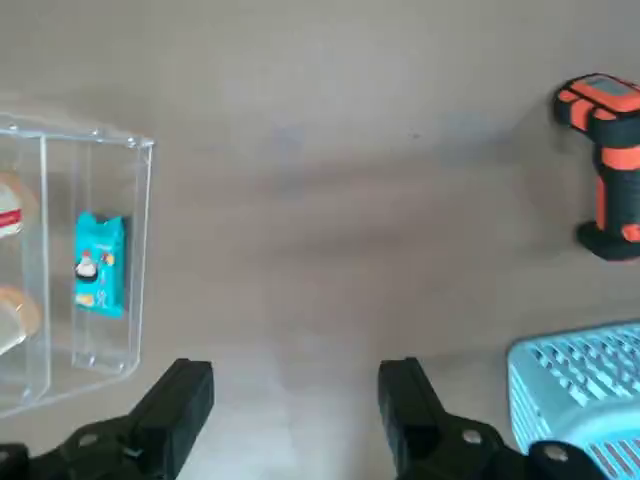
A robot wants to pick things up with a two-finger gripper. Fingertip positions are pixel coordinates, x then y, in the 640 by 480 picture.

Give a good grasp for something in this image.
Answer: [[72, 256], [141, 263]]

